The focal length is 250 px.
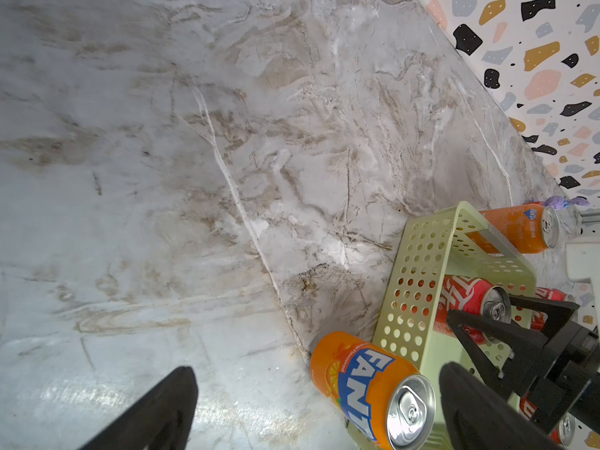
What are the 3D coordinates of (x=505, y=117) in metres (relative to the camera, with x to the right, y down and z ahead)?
(0.434, -0.212, 0.511)

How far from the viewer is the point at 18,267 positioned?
0.19m

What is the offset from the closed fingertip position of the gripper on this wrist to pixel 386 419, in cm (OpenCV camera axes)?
(5.6, 7.7, 8.1)

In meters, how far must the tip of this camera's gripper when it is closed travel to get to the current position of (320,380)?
0.18

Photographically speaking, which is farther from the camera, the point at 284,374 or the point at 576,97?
the point at 576,97

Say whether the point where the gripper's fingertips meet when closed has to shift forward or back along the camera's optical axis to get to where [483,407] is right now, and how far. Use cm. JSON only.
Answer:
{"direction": "back", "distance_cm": 2.7}

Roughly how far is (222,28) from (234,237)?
195mm

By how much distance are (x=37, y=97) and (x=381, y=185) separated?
33.4 cm

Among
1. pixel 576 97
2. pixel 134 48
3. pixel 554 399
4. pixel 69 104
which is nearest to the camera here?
pixel 554 399

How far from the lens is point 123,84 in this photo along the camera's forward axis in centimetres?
22.3

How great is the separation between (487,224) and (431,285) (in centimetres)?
11.8

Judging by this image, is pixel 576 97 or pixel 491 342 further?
pixel 576 97

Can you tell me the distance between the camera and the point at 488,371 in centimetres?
20.8

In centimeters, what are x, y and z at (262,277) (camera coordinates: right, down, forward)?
(-3.7, 5.1, 26.0)

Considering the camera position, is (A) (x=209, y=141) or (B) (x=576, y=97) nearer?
(A) (x=209, y=141)

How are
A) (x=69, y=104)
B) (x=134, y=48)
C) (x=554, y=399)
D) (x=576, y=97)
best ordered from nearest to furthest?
(x=554, y=399) < (x=69, y=104) < (x=134, y=48) < (x=576, y=97)

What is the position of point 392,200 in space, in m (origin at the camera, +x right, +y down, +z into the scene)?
(0.131, -0.032, 0.347)

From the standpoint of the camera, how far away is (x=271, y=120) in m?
0.28

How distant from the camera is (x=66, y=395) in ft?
0.63

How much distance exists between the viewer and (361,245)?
31.7 centimetres

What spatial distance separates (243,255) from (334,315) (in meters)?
0.13

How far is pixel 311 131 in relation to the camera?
299 millimetres

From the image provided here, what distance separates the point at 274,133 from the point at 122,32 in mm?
142

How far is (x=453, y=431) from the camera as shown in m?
0.08

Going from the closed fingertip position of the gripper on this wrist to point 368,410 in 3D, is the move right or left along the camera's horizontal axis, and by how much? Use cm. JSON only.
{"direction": "right", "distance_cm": 4.5}

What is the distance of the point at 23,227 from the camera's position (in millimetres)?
190

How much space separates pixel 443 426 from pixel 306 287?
29.5 cm
